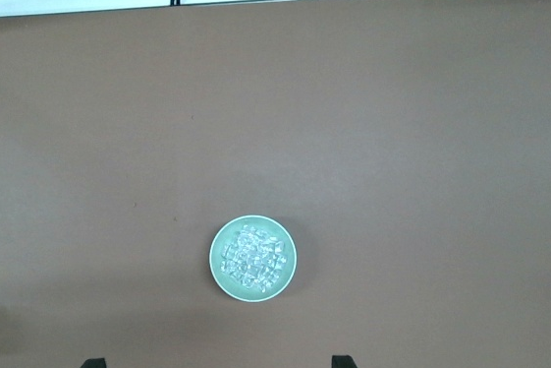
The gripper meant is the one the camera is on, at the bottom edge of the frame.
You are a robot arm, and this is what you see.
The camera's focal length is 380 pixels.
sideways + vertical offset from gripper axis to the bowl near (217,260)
1.1 inches left / 1.9 inches down
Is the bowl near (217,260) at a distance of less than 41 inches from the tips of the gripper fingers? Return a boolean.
true
